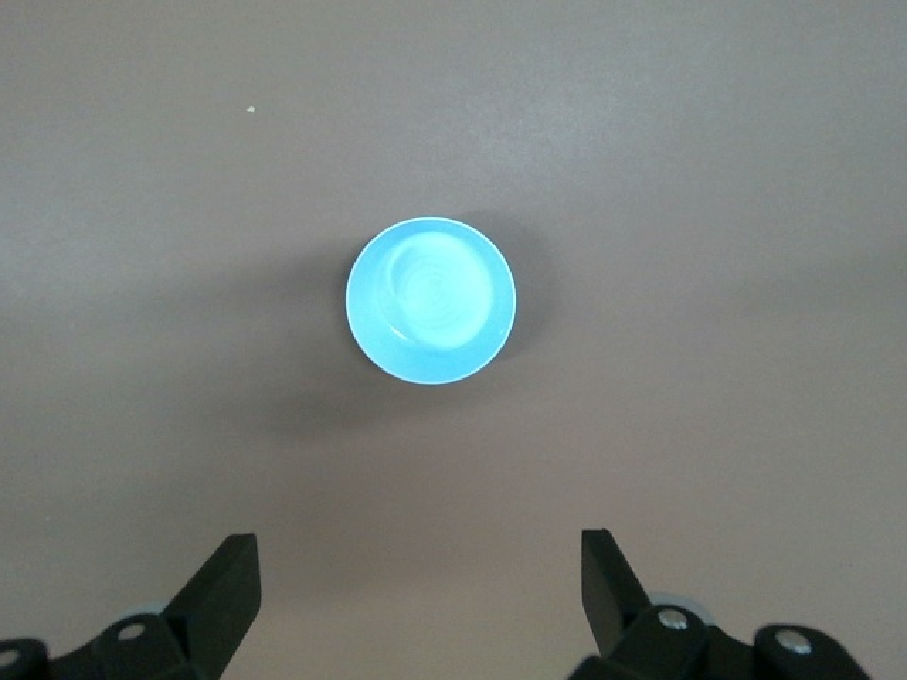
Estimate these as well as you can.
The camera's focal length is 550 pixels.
In the pointing direction, the distance still to close between the jaws and the blue bowl at 430,286 is 272mm.
To line the gripper up with the blue bowl at 430,286 in its own frame, it must move 72mm up.
